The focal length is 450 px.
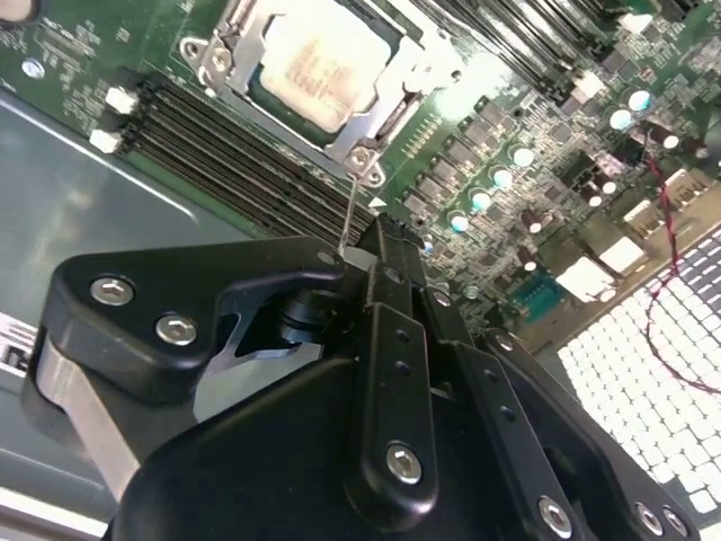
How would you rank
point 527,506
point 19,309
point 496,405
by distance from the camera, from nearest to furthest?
1. point 527,506
2. point 496,405
3. point 19,309

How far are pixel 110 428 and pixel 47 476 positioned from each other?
247 millimetres

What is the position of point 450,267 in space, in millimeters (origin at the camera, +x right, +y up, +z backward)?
(48, 0, -236)

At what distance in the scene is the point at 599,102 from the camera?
187 millimetres

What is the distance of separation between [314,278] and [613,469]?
7.2cm

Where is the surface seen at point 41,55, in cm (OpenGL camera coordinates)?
(-13.2, 8.9, -18.4)

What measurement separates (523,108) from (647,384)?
12.2cm

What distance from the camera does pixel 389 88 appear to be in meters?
0.182

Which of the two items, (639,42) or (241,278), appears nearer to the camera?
(241,278)

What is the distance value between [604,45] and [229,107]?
0.154 meters

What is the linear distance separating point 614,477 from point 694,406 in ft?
0.320

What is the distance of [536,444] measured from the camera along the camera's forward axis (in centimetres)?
7.9

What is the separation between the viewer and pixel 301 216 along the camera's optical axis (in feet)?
0.722

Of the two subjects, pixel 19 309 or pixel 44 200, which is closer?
pixel 44 200

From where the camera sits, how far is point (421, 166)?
0.674 feet

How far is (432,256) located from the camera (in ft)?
0.761

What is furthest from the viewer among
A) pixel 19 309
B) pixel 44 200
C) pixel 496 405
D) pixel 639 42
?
pixel 19 309

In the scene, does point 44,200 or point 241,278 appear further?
point 44,200

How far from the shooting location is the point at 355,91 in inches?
7.17

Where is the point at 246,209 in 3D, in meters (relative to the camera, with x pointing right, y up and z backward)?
(-0.055, 0.029, -0.218)

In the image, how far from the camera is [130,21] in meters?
0.176

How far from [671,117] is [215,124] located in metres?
0.198

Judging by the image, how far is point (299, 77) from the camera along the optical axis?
0.587 feet
